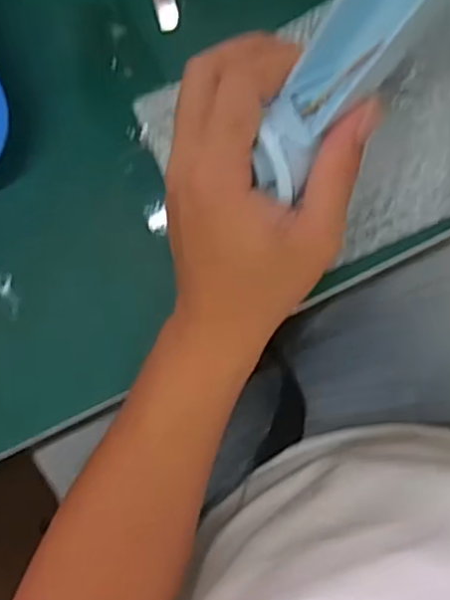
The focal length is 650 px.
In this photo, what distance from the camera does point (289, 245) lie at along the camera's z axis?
280 mm

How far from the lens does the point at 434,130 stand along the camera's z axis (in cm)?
32.7

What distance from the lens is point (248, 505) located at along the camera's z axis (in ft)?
1.358

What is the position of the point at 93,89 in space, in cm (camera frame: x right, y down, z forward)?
(-7.0, -11.2, 34.7)

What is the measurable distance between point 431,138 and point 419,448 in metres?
0.191

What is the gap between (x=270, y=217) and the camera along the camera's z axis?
0.275 meters

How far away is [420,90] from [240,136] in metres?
0.119

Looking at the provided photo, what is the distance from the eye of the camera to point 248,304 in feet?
0.950

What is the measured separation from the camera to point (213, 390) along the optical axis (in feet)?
1.011

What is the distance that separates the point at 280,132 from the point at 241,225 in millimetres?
42

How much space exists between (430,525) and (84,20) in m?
0.310

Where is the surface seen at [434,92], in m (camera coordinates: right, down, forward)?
(0.104, -0.103, 0.326)

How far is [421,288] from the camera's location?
48.7cm

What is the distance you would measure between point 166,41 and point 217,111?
0.325 ft

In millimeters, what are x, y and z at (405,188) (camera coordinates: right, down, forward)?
(92, -56, 333)

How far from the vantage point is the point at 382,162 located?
33.6 centimetres

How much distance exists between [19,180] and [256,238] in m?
0.159

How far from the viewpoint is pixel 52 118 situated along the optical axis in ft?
1.161
